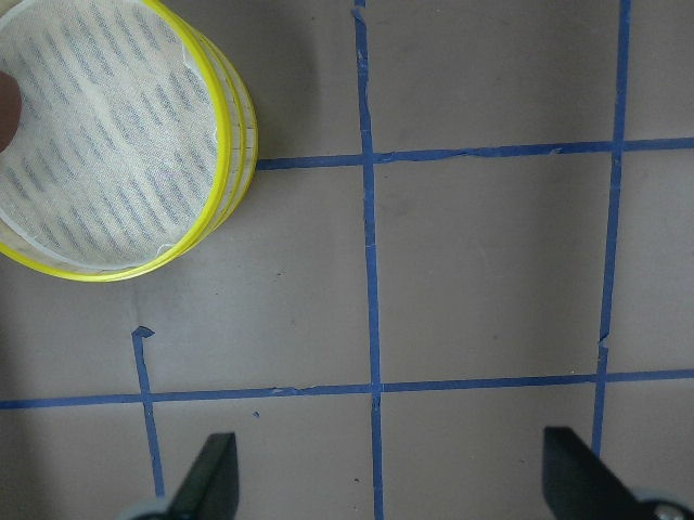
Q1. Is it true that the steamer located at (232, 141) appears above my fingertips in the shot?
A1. Yes.

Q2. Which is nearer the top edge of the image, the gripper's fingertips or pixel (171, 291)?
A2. Pixel (171, 291) is closer to the top edge than the gripper's fingertips.

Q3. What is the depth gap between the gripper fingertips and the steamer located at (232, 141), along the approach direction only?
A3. About 22.2 cm along the axis.

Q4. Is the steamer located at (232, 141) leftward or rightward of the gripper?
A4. For the steamer located at (232, 141), it's left.

